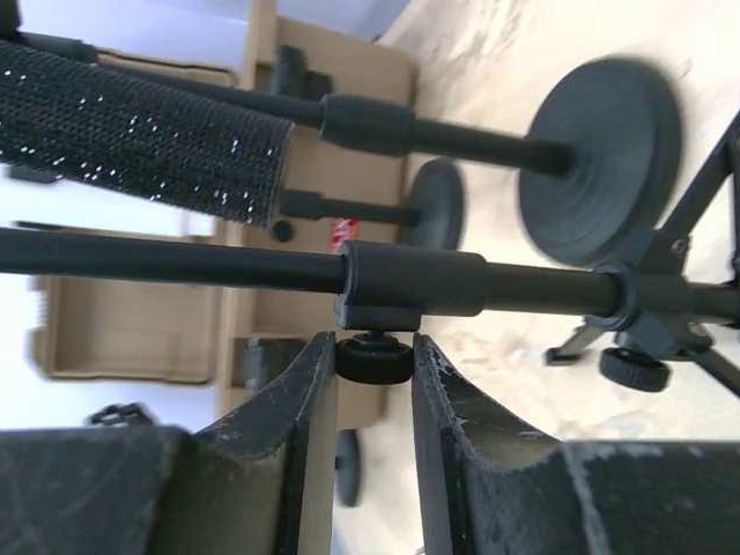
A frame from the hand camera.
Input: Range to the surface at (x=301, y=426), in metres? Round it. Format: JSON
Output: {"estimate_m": 0.08}
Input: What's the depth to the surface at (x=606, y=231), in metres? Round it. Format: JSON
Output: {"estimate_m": 0.24}
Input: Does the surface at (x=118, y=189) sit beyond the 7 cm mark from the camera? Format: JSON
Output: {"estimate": true}
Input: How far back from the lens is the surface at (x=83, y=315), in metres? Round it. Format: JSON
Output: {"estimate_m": 0.70}
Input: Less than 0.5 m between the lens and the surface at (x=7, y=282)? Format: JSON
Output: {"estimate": false}
